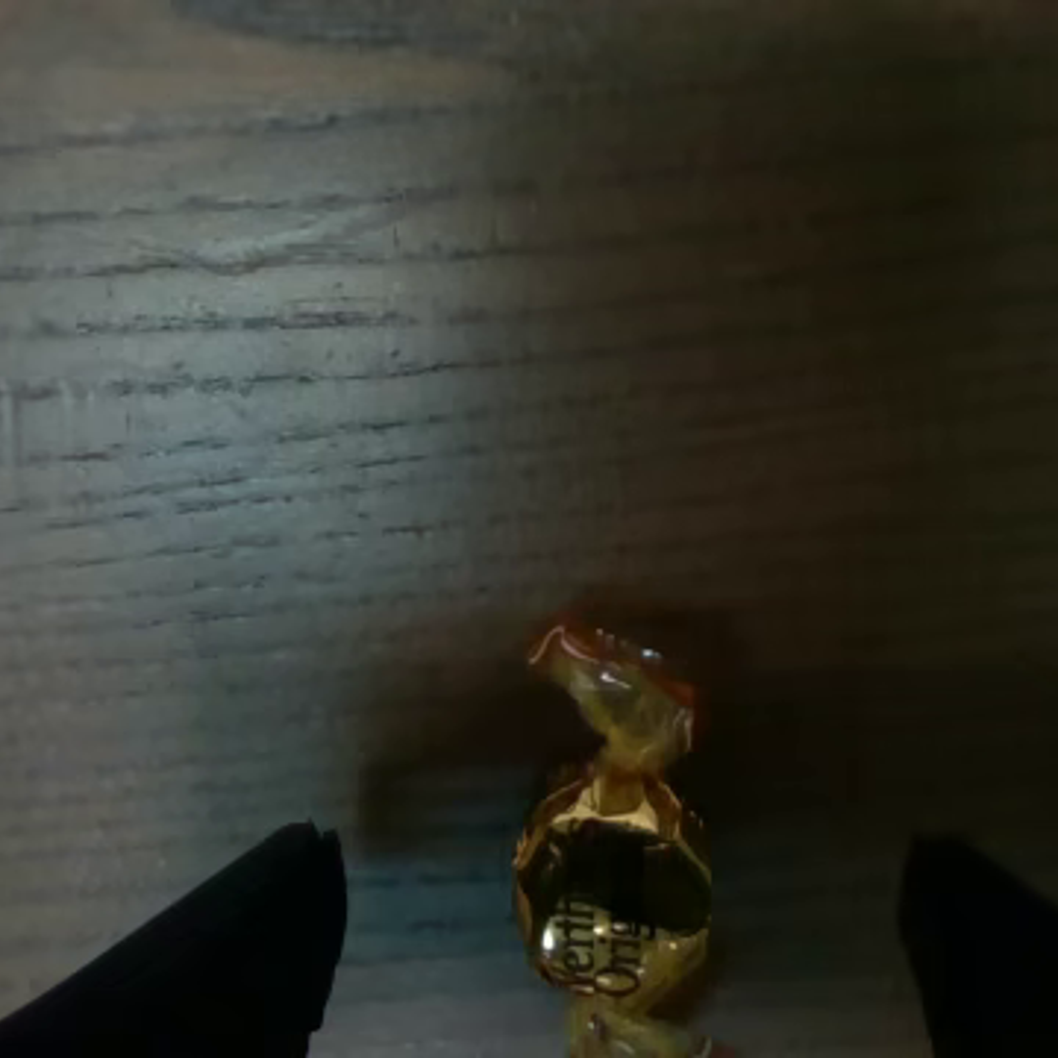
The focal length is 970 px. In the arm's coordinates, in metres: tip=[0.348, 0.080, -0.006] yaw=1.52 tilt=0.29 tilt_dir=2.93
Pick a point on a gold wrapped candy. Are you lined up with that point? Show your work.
Gold wrapped candy: pixel (615, 865)
Where the gripper would land: (638, 833)
Gap right in the picture: about -0.003 m
Gap up in the picture: about 0.001 m
Picture right, in the arm's axes = (cos(yaw), sin(yaw)) = (cos(1.52), sin(1.52)) = (0.051, 0.999)
Picture up, in the arm's axes = (-sin(yaw), cos(yaw)) = (-0.999, 0.051)
Move = gap right * picture right + gap up * picture up = -0.003 * (0.051, 0.999) + 0.001 * (-0.999, 0.051) = (-0.001, -0.003) m
New position = tip + move = (0.348, 0.080) + (-0.001, -0.003) = (0.347, 0.077) m
Distance to move = sqrt((-0.001)^2 + (-0.003)^2) = 0.003 m
Lined up (within 0.02 m)? 0.003 < 0.02, so yes
